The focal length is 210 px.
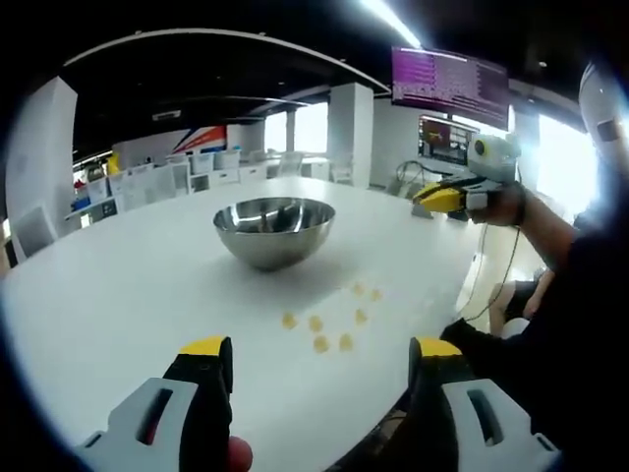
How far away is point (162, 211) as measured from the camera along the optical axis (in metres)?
0.661

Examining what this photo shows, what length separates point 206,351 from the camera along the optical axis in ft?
0.265

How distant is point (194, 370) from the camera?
0.064 meters

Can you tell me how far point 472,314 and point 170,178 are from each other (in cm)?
252.7

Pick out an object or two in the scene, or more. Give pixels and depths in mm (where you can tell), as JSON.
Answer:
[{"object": "white pillar", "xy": [351, 133], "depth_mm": 3972}, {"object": "stainless steel bowl", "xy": [274, 229]}, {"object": "white table", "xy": [118, 295]}]

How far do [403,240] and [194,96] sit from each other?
5.737 metres

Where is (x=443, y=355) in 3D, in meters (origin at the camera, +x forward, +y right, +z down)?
(0.080, 0.062, 0.059)

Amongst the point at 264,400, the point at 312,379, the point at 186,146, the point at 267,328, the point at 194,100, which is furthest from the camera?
the point at 186,146

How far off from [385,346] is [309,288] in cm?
13.7

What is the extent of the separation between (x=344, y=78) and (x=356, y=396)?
503.9 centimetres

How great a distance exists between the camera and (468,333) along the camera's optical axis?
12.66 inches

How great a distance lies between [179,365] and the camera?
6.5 centimetres

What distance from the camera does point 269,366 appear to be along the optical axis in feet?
0.566

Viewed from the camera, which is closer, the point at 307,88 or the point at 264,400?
the point at 264,400

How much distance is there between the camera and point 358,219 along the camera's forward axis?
1.881 ft

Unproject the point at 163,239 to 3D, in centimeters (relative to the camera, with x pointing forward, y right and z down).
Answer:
(42.7, -40.8, -0.1)

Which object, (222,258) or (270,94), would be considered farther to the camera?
(270,94)

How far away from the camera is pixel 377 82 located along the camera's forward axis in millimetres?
3492
